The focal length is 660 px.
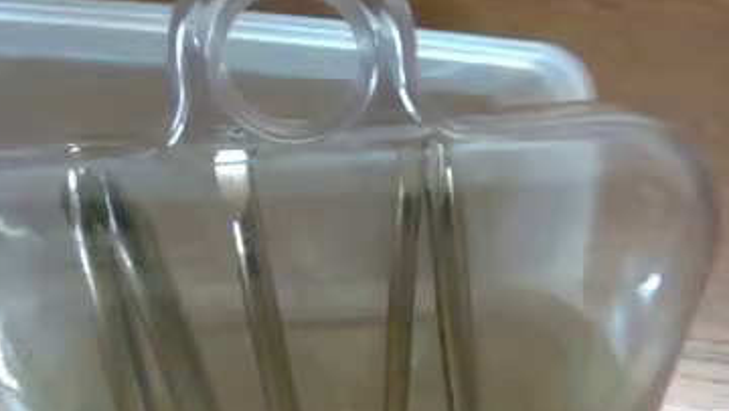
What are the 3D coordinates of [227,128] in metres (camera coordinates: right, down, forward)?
(-0.066, -0.037, 0.316)

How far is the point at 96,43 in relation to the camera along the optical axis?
1.051 ft

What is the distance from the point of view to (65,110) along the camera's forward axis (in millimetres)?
325

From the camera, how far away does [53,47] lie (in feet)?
1.05

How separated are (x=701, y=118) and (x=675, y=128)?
0.01 metres

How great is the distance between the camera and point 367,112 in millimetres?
312

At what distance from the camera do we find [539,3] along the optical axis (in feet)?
1.03

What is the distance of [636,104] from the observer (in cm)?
31.8

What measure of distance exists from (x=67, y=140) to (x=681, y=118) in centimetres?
29.6

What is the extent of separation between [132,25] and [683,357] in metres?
0.32

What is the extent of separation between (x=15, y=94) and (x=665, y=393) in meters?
0.36

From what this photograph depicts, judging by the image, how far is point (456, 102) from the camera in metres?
0.32

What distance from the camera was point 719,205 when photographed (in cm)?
32.2

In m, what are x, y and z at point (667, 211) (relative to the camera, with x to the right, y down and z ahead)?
(0.142, 0.003, 0.318)

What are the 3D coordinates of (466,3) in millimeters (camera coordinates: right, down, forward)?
(47, -93, 314)

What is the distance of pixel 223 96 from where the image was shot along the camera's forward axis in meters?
0.31

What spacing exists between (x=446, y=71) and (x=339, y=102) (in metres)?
0.05
